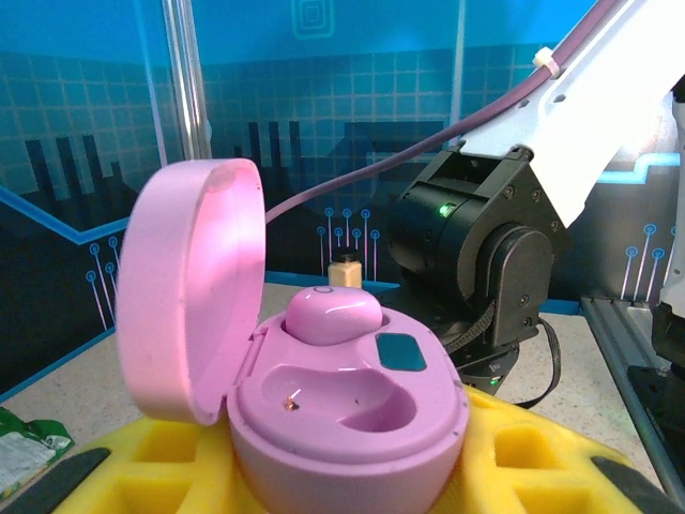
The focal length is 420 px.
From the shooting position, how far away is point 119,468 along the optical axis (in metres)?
0.057

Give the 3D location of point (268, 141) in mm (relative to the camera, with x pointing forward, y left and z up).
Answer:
(801, 143, 220)

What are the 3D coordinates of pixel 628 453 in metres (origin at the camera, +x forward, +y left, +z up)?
(0.394, -0.274, -0.188)

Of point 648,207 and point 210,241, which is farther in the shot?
point 648,207

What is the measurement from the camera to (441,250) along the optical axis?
0.196 m

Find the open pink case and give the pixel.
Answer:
[353,429]

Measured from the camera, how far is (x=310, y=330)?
82 millimetres

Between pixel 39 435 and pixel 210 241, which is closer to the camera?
pixel 210 241

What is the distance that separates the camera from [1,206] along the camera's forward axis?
52.2cm

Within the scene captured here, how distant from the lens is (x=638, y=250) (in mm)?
657

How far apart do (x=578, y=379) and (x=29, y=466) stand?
1.954 feet

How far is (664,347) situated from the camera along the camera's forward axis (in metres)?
0.390

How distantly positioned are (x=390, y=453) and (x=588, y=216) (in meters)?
0.732

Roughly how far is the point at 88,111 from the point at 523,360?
0.721 meters

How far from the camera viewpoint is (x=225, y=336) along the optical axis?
81 mm

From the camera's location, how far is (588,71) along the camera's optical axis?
0.660ft

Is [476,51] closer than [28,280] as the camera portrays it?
No
